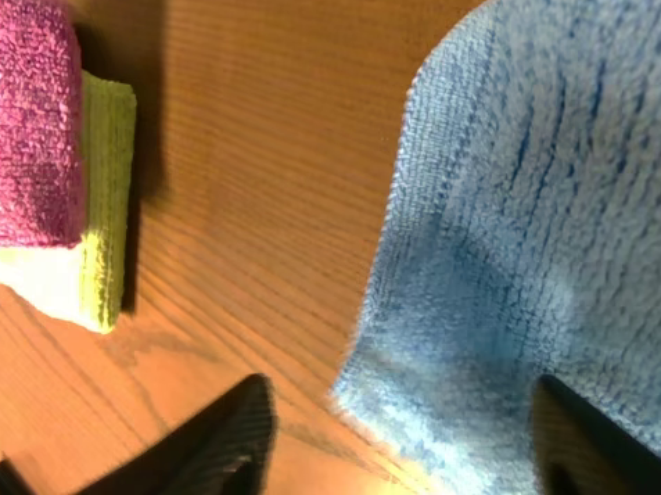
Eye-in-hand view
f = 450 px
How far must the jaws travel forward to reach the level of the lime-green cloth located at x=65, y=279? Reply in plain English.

The lime-green cloth located at x=65, y=279 lies ahead of the gripper tips, along the gripper axis, by 12.6 cm.

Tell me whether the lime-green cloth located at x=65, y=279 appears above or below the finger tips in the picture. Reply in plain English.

In the picture, the lime-green cloth located at x=65, y=279 is above the finger tips.

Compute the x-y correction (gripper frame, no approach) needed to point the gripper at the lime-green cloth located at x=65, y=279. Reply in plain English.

In the end effector's frame, pointing the fingers straight at the lime-green cloth located at x=65, y=279 calls for a shift of 17.0 cm left and 4.0 cm down.

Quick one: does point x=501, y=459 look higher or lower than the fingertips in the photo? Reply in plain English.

Point x=501, y=459 is lower in the photo.

